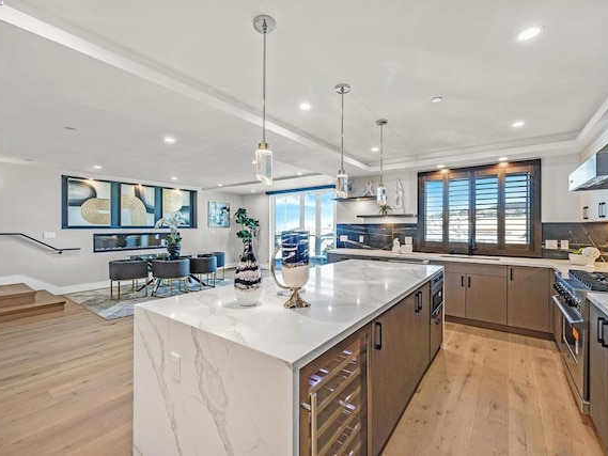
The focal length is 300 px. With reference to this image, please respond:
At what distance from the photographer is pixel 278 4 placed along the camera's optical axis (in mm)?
1557

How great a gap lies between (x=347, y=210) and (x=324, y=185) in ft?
7.29

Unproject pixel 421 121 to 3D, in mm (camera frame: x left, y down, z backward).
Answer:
(-1284, -1164, -3190)

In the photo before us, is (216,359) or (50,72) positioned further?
(50,72)

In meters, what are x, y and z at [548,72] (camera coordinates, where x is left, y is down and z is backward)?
(-1.83, -1.16, -2.16)

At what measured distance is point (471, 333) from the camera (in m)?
3.73

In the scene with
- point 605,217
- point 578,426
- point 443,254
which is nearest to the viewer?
point 578,426

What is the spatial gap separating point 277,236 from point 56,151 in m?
5.45

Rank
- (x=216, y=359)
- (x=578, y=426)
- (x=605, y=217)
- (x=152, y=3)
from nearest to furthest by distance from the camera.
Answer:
(x=216, y=359) < (x=152, y=3) < (x=578, y=426) < (x=605, y=217)

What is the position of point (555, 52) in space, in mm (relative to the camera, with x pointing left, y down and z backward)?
(-1667, -1162, -1920)

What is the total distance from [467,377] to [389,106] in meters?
2.60

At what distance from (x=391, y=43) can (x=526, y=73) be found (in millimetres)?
1160

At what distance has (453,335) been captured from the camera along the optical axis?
12.0 ft

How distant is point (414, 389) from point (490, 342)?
174 centimetres

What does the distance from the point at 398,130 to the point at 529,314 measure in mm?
2775

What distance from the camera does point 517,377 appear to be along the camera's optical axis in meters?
2.62

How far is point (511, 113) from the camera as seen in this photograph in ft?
9.66

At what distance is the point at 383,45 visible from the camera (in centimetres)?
189

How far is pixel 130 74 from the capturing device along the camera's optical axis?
200cm

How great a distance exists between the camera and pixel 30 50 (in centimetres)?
175

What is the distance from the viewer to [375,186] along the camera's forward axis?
5.41 m

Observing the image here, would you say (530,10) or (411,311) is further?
(411,311)

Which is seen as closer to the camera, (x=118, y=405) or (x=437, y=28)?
(x=437, y=28)
